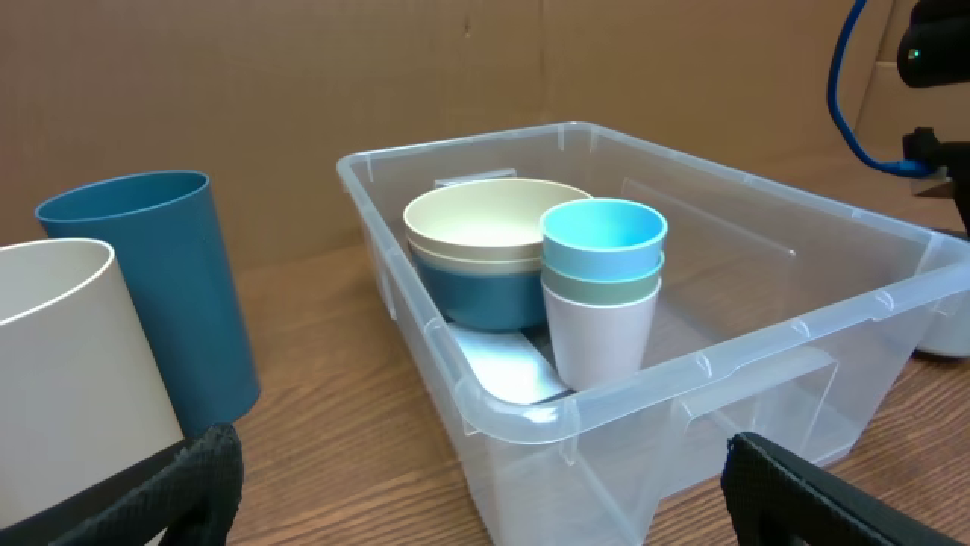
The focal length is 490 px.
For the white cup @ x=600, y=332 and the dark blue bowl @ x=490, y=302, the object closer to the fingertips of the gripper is the white cup.
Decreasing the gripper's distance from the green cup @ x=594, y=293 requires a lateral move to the right.
